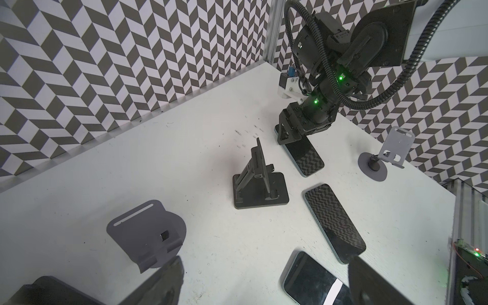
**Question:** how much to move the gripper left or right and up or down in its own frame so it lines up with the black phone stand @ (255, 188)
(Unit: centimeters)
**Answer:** left by 1.2 cm, down by 11.2 cm

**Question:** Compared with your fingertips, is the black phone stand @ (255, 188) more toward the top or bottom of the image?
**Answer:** top

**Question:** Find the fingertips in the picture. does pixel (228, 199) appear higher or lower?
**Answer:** higher

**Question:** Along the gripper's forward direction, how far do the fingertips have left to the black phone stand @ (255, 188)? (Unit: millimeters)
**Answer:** 237 mm

